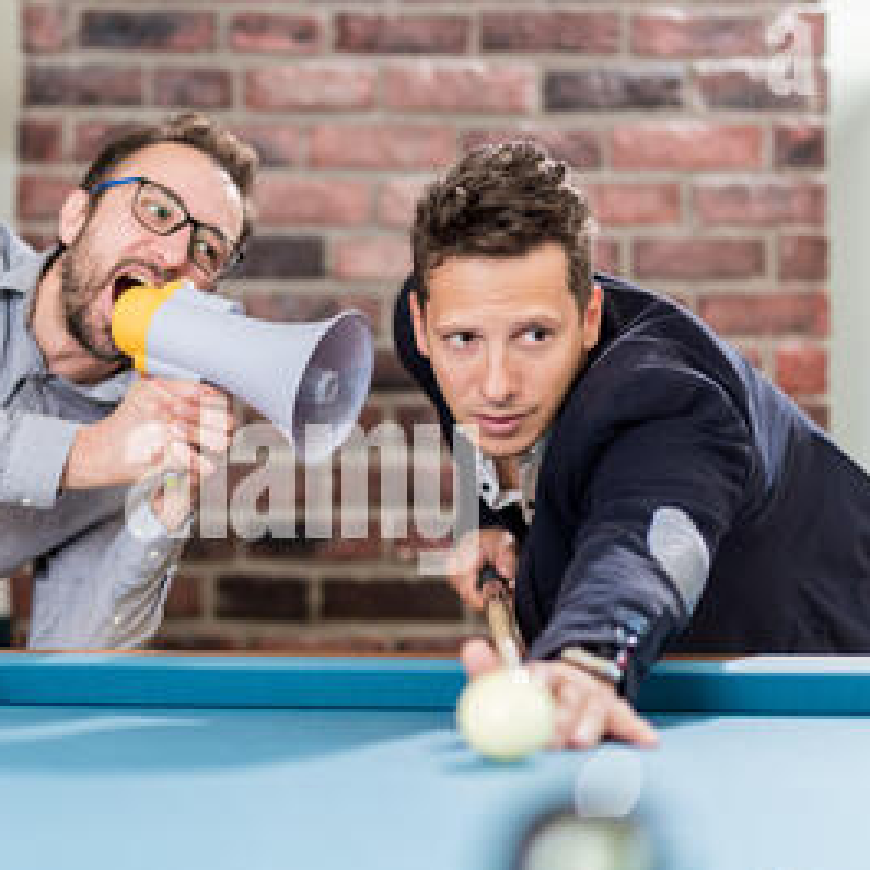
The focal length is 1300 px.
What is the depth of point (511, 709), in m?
0.948
